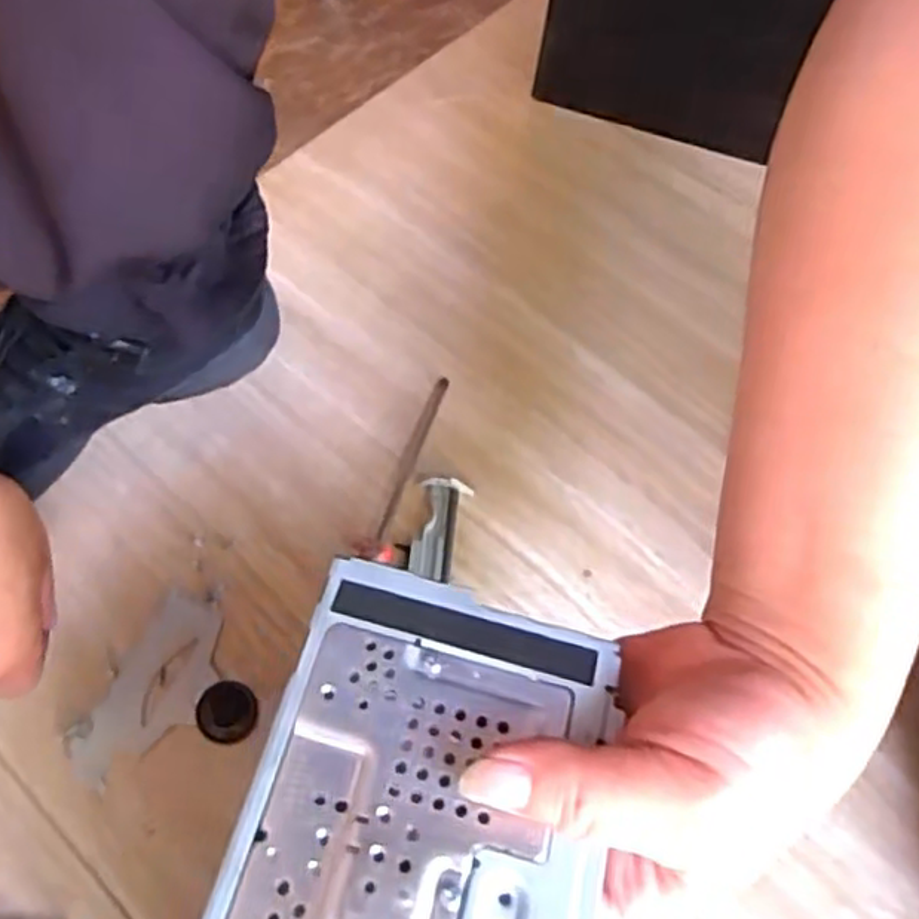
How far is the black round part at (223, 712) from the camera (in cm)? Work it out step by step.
Endpoints: (227, 679), (227, 745)
True size ~ 3.3 cm
Size in the image = 745 - 679 = 66 px
Focal length ~ 900 px
Depth = focal length * true size / size in the image = 900 * 3.3 / 66 = 45.0 cm
